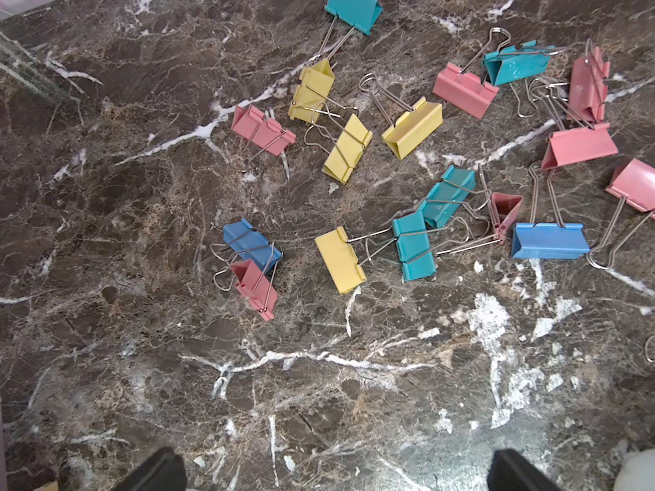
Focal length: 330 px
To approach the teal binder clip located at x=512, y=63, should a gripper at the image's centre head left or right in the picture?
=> right
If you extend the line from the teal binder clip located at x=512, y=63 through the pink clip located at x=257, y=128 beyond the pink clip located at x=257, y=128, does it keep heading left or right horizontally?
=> left
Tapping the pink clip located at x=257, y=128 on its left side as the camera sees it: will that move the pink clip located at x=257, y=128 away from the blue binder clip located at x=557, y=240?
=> no
